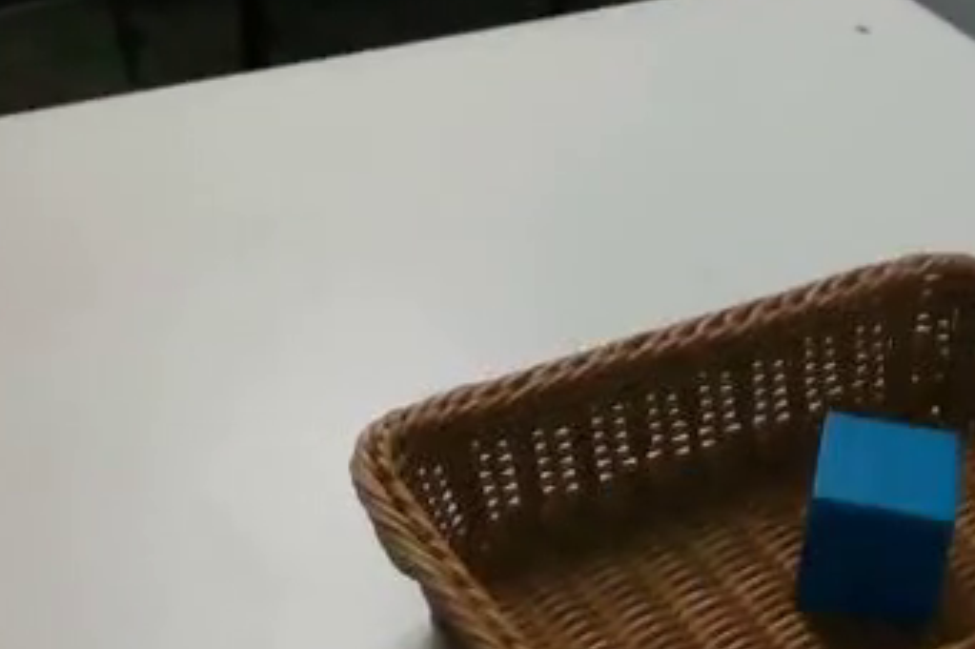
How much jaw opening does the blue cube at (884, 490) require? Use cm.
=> Approximately 4.8 cm.
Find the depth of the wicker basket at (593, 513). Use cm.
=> Approximately 64.4 cm.
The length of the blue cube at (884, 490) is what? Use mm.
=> Approximately 68 mm.
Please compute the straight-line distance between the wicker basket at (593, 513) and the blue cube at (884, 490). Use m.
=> Approximately 0.115 m.
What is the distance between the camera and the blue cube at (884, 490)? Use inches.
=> Approximately 23.1 in.
